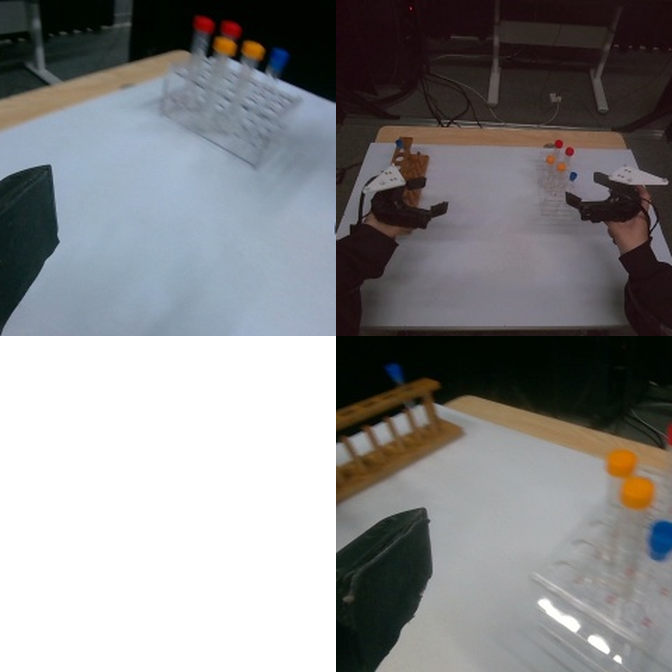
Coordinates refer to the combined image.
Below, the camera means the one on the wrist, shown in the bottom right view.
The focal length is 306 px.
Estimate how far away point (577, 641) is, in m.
0.234
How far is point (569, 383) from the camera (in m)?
1.569
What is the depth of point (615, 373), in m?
1.606
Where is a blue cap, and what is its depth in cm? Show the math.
Location: (665, 539)
Endpoints: (653, 557), (670, 522)
Size in pixels = sqrt((670 - 653)**2 + (557 - 522)**2) = 39 px
Real size ~ 2.1 cm
Depth = focal length * real size / size in pixels = 306 * 2.1 / 39 = 16.5 cm
